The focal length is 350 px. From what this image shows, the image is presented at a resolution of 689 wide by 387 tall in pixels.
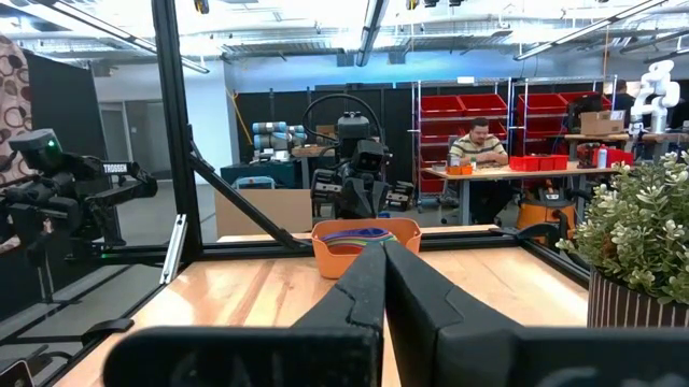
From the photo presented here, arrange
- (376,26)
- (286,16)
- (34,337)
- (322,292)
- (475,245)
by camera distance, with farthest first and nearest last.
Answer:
(286,16)
(376,26)
(34,337)
(475,245)
(322,292)

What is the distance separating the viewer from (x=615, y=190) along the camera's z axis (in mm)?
328

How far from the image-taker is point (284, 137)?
264.0 cm

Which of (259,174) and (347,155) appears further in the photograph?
(259,174)

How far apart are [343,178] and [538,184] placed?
9.102 feet

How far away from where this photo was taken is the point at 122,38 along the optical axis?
12.310 feet

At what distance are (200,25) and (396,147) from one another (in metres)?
2.575

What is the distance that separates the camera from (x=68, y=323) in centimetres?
224.2

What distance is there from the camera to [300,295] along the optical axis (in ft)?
1.878

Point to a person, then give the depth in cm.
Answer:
(478, 145), 296.5 cm

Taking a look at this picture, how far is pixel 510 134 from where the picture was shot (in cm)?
358.5

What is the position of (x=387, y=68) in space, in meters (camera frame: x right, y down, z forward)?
(0.474, -1.557, 4.295)

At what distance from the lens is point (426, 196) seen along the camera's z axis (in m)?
3.743

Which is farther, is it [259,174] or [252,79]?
[252,79]

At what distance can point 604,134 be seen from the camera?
288.5 centimetres

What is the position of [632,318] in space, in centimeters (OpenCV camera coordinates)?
(24.7, 10.8, 30.0)

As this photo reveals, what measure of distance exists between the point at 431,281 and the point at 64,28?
5063mm

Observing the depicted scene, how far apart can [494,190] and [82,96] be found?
3.208 m
